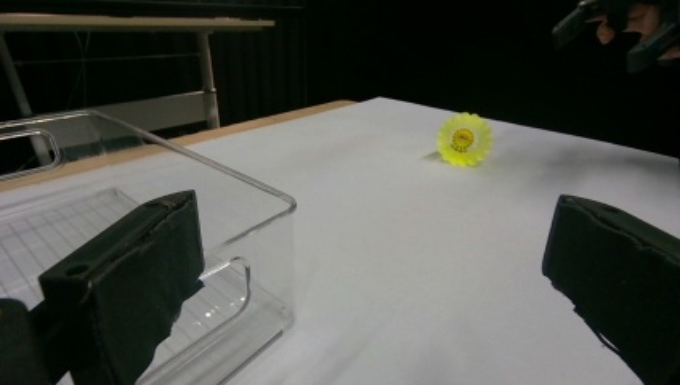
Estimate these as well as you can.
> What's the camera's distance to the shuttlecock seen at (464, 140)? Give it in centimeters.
43.2
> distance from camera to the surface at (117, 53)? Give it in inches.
71.8
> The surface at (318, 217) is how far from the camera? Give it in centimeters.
30.6
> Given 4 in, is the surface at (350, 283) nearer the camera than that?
no
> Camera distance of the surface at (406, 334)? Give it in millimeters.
199
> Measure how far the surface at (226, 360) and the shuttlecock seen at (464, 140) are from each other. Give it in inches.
14.5
